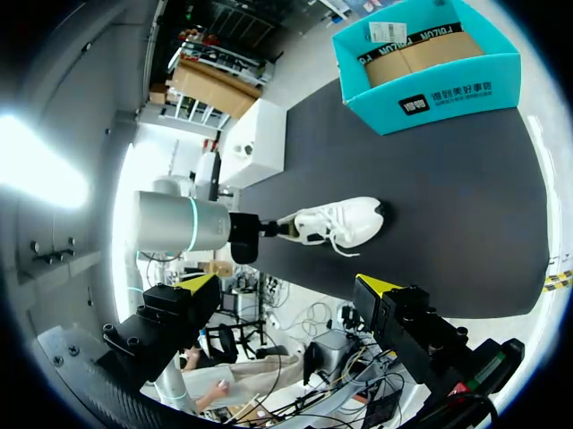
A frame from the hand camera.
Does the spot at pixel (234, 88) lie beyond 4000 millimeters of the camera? no
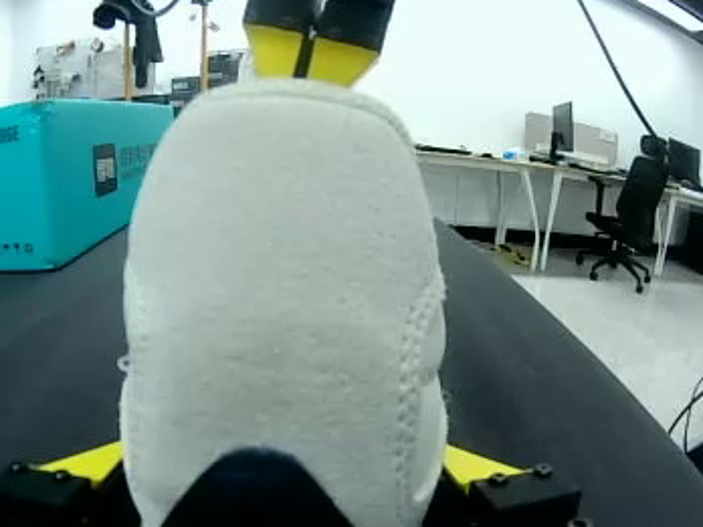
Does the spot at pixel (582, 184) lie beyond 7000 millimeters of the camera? no
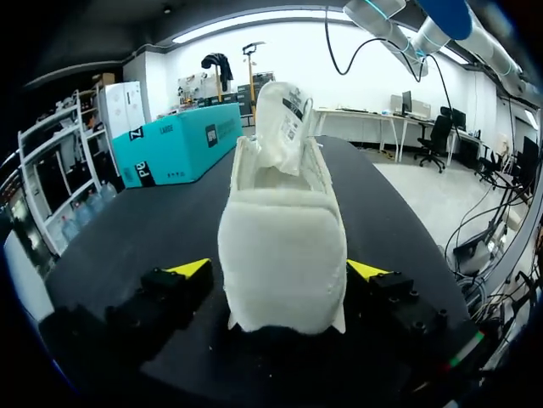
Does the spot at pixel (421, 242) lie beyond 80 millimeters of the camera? yes
